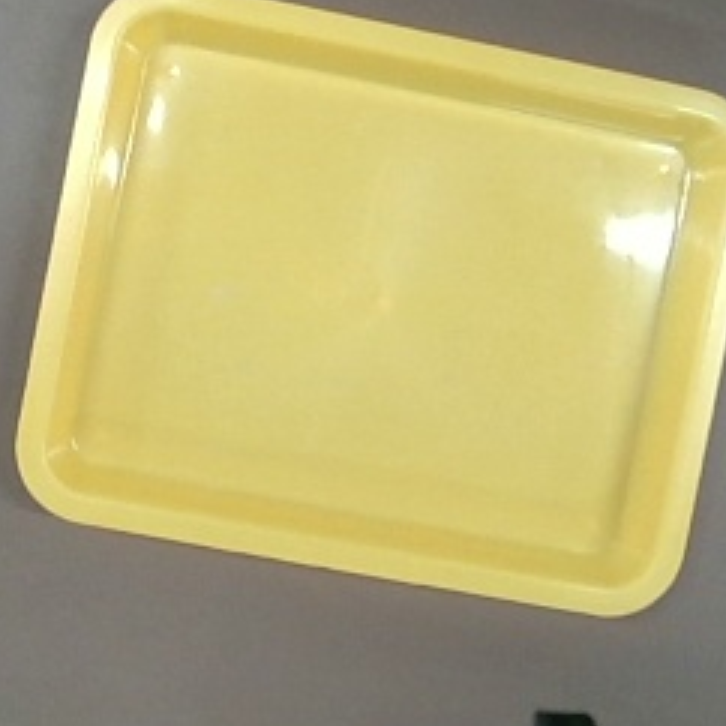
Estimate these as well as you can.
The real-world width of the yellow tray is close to 0.334m.
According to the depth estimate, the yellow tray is 0.592m from the camera.
